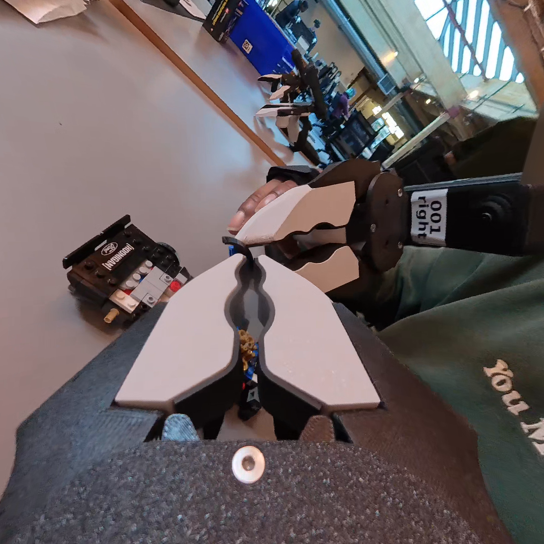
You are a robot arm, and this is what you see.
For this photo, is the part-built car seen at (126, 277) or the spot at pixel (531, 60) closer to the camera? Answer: The part-built car seen at (126, 277) is in front.
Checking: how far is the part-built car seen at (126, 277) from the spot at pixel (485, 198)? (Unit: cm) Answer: About 22.1 centimetres, straight-line.
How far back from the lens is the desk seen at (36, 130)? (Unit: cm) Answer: Approximately 20.9 centimetres.
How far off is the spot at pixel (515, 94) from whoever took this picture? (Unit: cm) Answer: The camera is 501.3 centimetres from the spot at pixel (515, 94).
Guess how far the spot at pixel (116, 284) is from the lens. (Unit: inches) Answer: About 6.2 inches from the camera.
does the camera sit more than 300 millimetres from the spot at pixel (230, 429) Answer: no
